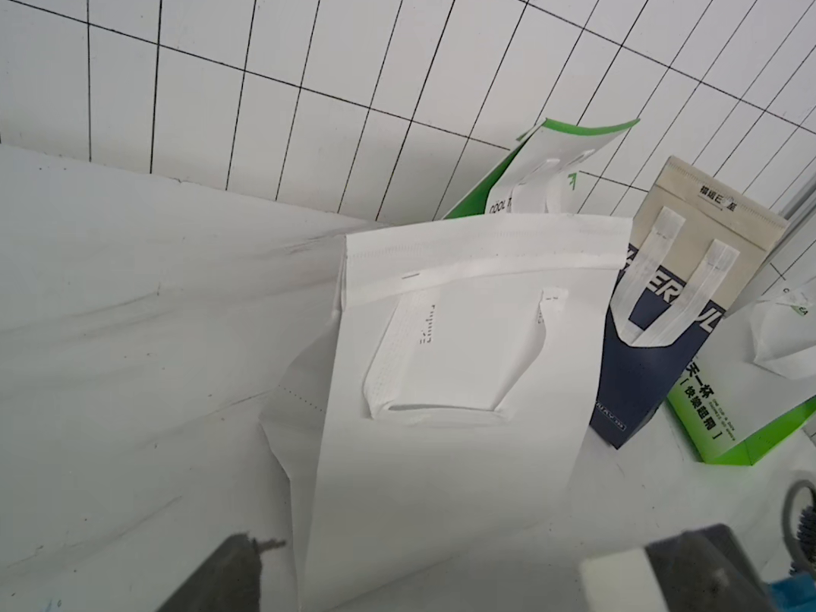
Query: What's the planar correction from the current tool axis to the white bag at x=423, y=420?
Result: left 0.7 inches; down 5.4 inches
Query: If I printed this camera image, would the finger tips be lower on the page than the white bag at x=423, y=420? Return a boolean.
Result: true
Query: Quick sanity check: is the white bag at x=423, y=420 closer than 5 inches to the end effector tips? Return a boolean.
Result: false
